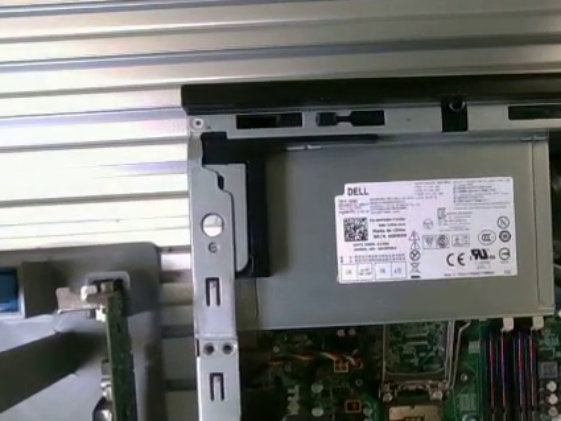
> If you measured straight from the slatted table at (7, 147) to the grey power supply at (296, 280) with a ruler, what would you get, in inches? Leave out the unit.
10.7
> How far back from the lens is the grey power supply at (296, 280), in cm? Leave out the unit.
22.2
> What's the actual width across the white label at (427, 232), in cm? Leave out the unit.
4.2
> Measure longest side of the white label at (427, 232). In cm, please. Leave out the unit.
7.7
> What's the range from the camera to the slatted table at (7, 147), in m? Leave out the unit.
0.376
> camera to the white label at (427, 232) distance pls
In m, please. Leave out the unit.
0.223
